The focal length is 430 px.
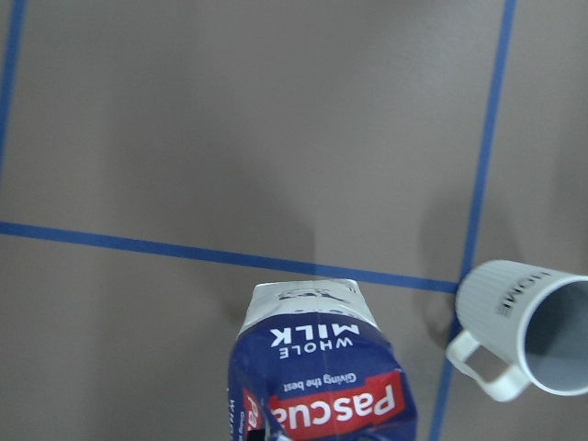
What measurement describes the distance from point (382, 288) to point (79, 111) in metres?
0.281

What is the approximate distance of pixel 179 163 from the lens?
1.116 feet

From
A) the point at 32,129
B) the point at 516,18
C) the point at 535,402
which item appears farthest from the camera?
the point at 535,402

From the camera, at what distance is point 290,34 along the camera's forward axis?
0.341m

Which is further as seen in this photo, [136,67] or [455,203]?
[455,203]

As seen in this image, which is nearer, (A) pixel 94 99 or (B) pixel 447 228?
(A) pixel 94 99

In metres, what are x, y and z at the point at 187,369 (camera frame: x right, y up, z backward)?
(-0.088, -0.121, -0.351)

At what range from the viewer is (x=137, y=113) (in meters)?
0.335

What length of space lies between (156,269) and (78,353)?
92mm

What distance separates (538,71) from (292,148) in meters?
0.219

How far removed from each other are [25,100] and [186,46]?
13.1 cm

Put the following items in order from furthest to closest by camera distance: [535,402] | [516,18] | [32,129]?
[535,402]
[516,18]
[32,129]

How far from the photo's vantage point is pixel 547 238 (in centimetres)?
36.9

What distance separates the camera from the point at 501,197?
364 mm

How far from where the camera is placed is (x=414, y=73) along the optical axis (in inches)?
13.81

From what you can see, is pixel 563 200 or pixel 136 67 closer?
pixel 136 67

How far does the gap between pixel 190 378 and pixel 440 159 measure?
0.275 meters

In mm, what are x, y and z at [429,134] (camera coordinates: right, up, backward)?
(112, 73, -355)

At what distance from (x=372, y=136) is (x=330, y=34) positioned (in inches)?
3.47

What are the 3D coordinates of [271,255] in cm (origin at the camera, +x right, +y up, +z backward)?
(-1.9, -2.7, -35.1)

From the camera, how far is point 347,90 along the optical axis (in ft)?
1.140

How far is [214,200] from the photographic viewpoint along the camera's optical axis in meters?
0.344

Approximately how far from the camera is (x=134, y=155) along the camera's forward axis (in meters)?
0.337
